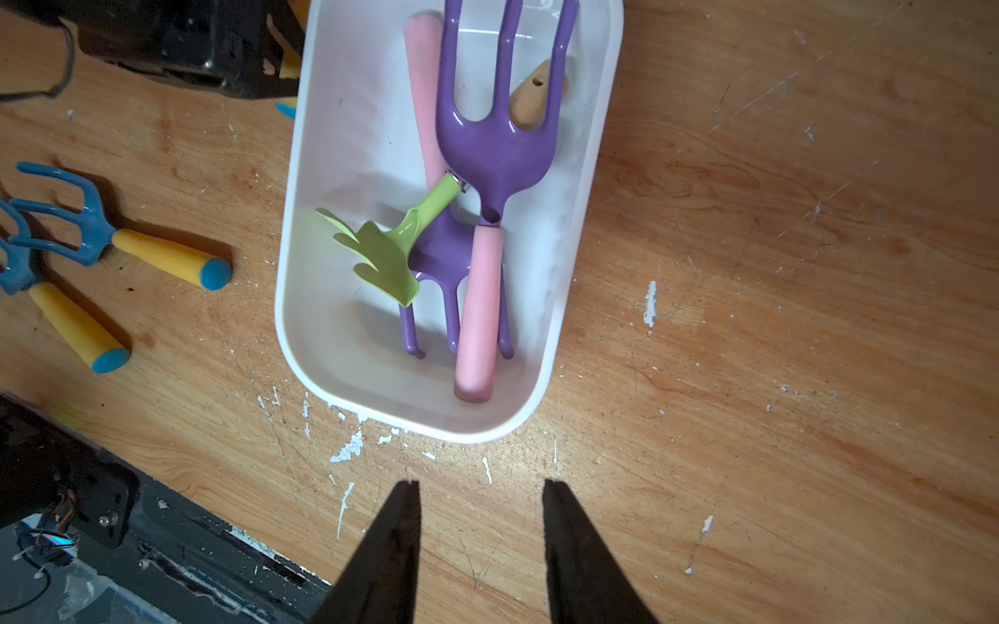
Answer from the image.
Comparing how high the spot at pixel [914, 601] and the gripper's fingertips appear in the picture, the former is lower.
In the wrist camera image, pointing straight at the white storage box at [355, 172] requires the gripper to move up.
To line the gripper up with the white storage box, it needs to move 9 cm to the left.
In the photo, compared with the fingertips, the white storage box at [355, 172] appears higher.
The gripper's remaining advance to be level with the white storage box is 19 cm.
